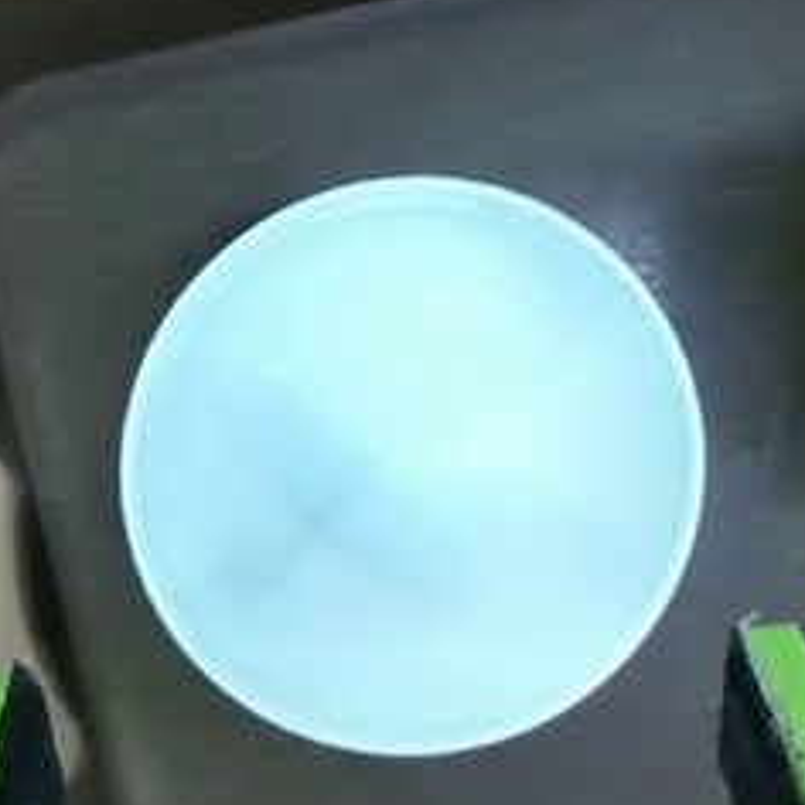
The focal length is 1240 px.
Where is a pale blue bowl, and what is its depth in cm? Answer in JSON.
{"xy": [411, 451], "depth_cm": 26.8}
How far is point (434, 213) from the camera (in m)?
0.270
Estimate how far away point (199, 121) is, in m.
0.282
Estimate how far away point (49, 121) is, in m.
0.281
